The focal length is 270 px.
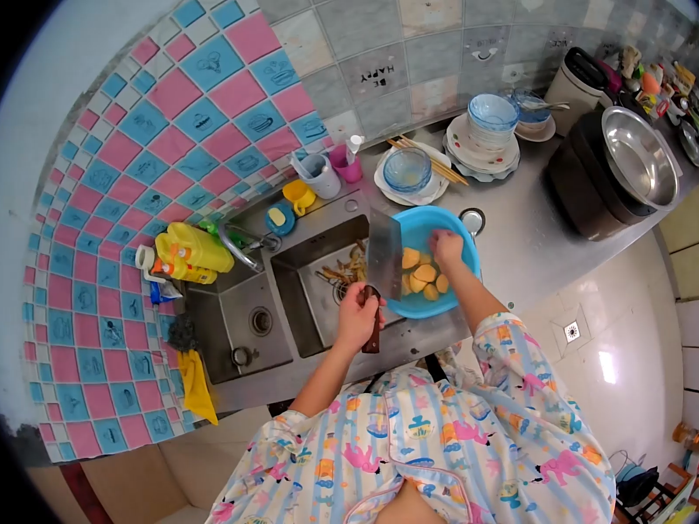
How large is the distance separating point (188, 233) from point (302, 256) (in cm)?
41.9

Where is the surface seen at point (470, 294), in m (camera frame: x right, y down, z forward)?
(0.217, 0.059, 0.444)

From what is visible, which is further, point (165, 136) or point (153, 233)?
point (153, 233)

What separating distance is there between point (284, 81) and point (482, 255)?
2.046 feet

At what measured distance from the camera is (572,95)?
465 mm

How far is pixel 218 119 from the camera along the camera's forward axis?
46.4 cm

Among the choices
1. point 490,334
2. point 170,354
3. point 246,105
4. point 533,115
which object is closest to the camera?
point 490,334

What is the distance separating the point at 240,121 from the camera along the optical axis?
0.494 m

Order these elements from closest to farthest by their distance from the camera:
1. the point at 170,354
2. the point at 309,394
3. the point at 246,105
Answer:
the point at 309,394
the point at 246,105
the point at 170,354

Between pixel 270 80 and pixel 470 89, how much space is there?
21.64 inches

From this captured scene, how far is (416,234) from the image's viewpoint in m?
0.625

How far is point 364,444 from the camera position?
0.244 m

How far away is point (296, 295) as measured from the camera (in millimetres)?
845

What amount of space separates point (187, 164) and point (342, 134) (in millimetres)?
409

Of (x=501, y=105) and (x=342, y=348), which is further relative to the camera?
(x=501, y=105)

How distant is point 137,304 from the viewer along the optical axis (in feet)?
2.236

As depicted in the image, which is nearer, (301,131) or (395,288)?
(395,288)

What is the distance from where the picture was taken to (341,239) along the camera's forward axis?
0.944 m

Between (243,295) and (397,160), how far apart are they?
2.535ft

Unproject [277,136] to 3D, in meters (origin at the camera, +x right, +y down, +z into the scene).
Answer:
(-0.187, -0.313, 0.604)

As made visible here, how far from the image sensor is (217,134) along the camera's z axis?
49.9cm

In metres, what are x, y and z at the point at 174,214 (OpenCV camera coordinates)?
(-0.573, -0.151, 0.730)

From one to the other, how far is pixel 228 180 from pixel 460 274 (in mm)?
635
